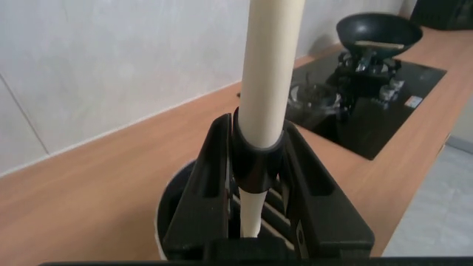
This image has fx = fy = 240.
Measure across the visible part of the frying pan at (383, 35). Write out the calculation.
Physical span ≈ 27.8 cm
Edges: (337, 32), (419, 39)
Span in pixels = √((419 − 337)² + (39 − 32)²) = 82 px
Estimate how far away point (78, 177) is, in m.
0.45
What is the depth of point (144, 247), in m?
0.34
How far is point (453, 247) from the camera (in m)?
1.17
